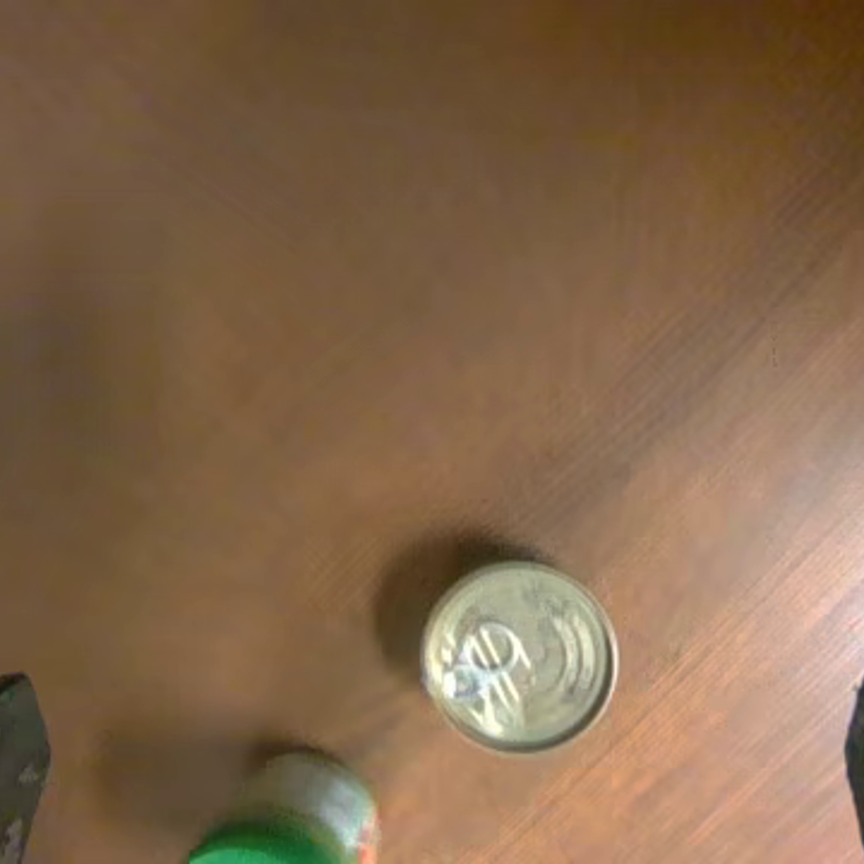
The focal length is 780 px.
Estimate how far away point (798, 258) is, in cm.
32.9
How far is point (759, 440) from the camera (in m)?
0.331
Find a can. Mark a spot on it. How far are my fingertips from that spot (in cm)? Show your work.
Where the fingertips would meet: at (449, 715), depth ≈ 9.5 cm
Can: at (519, 644), depth ≈ 31.1 cm
Ahead = object depth - fingertip depth = 31.1 - 9.5 = 21.6 cm
Right of the fingertips ≈ 2.7 cm
Down from the fingertips ≈ 5.1 cm
Total distance = sqrt(ahead^2 + right^2 + down^2) = sqrt(21.6^2 + 2.7^2 + 5.1^2) = 22.4 cm
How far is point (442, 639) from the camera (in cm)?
31.5
